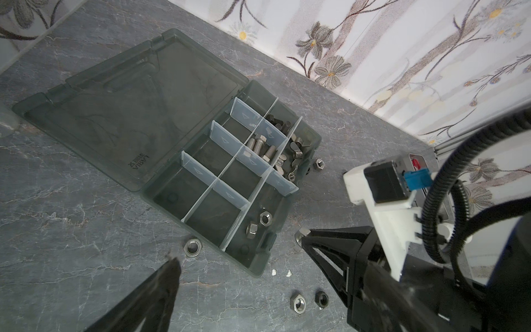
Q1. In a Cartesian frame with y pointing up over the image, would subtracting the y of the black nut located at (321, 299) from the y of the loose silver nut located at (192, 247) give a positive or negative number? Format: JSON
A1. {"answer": "positive"}

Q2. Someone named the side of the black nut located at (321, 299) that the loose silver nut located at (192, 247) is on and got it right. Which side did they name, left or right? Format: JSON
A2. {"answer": "left"}

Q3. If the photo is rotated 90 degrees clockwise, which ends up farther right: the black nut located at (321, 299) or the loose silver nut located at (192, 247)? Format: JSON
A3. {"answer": "the loose silver nut"}

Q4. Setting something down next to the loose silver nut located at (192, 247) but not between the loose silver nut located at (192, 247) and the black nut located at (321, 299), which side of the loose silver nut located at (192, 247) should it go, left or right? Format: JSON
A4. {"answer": "left"}

